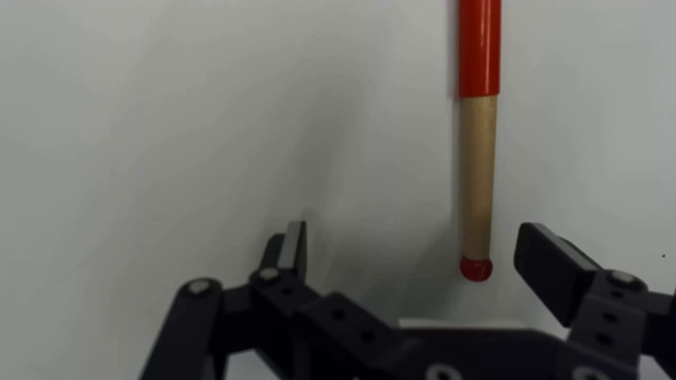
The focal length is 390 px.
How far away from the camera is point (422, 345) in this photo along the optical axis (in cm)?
8.0

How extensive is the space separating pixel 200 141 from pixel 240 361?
104 mm

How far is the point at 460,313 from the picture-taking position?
0.195 m

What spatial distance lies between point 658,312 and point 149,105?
183mm

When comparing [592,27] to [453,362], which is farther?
[592,27]

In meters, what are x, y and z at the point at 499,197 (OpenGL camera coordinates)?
(0.076, -0.004, -0.182)

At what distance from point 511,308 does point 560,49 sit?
4.97 inches

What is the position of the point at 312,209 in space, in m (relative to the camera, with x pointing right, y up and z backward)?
(-0.011, -0.008, -0.170)

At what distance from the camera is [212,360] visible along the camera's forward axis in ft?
0.285

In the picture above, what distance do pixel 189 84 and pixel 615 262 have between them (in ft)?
0.729

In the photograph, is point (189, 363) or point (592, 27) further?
point (592, 27)

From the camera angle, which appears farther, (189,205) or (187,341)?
(189,205)

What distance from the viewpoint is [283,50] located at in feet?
0.503

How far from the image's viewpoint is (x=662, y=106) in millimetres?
183

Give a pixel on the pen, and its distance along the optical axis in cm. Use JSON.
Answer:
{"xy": [479, 139], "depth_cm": 16.0}

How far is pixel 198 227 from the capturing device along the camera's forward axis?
0.540ft

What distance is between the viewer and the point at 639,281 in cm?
11.6

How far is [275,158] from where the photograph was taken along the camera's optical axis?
16.3cm
